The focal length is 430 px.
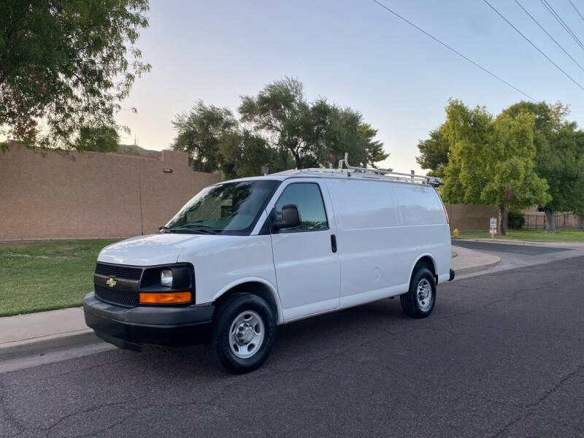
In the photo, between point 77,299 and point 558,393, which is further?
point 77,299

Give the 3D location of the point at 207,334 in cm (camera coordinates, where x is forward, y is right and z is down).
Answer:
(411, -81, 111)

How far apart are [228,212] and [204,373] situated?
1.76 meters

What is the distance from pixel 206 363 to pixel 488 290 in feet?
23.7

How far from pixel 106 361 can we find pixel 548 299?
8.06 m

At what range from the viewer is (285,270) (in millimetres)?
4812

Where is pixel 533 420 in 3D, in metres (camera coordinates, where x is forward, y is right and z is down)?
(3.45, 1.94, 1.62)

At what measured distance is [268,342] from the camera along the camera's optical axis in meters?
4.62

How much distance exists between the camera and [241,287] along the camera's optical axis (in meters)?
4.50

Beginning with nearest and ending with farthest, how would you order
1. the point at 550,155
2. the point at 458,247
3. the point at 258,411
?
the point at 258,411 → the point at 458,247 → the point at 550,155

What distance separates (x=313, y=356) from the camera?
16.5 feet

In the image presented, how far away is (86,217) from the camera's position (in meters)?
17.5

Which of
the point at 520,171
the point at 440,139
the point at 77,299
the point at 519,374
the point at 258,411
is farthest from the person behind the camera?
the point at 440,139

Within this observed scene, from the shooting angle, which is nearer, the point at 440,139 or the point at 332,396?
the point at 332,396

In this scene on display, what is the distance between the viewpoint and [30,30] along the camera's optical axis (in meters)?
10.0

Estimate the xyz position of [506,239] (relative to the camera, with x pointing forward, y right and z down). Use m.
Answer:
(27.16, 13.63, 1.32)

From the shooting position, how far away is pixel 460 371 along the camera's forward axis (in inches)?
177

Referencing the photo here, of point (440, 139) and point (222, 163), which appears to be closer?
point (222, 163)

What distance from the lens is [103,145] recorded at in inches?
530

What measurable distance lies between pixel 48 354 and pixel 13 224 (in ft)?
42.4

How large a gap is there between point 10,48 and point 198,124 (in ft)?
59.4

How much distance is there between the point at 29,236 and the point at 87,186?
2865 mm

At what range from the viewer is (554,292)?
30.7 feet
